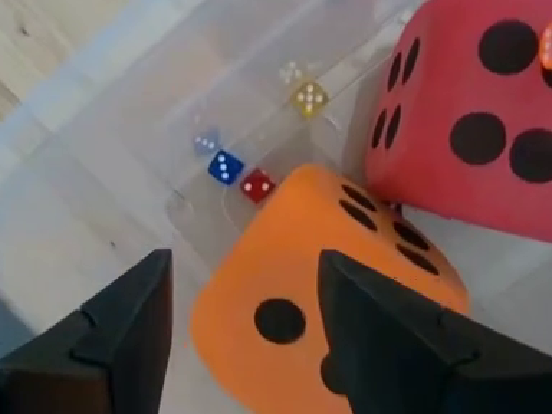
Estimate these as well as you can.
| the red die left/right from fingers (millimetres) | 89 to the right |
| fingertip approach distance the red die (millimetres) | 46 |
